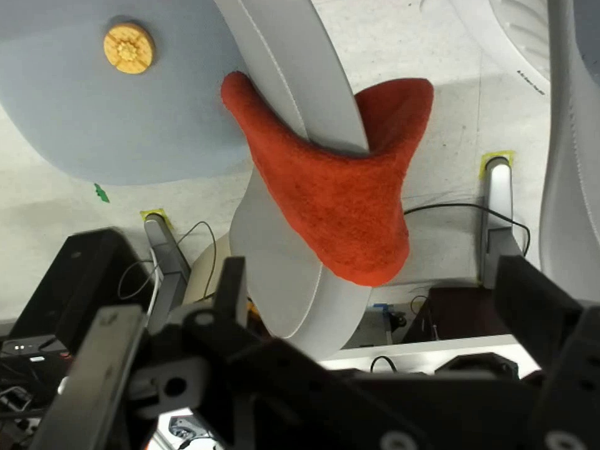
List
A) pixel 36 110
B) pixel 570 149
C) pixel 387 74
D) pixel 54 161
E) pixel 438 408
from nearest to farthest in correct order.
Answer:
pixel 438 408 → pixel 570 149 → pixel 36 110 → pixel 54 161 → pixel 387 74

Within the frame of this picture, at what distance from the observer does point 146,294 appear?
5.233 ft

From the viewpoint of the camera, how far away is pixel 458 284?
1.65 meters

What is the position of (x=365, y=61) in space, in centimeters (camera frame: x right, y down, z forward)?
(16.8, -41.8, 117.4)

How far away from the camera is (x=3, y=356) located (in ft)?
4.02

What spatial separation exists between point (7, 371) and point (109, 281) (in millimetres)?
842

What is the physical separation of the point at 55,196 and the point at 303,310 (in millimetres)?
1313

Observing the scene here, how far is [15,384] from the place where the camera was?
1.82 metres

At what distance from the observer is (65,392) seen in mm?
87

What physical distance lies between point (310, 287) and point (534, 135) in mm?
1105

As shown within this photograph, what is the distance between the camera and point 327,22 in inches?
44.01

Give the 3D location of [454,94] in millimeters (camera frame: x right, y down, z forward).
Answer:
(406, -346, 1220)

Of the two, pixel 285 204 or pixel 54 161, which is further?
pixel 54 161

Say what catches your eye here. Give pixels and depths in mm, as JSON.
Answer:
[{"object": "yellow disc", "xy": [129, 47], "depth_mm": 690}, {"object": "towel", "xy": [335, 200], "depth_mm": 324}]

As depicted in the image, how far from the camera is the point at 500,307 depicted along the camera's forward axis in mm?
161

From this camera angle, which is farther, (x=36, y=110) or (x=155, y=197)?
(x=155, y=197)

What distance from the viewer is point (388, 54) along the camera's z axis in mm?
1158

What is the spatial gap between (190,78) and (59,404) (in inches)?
28.14
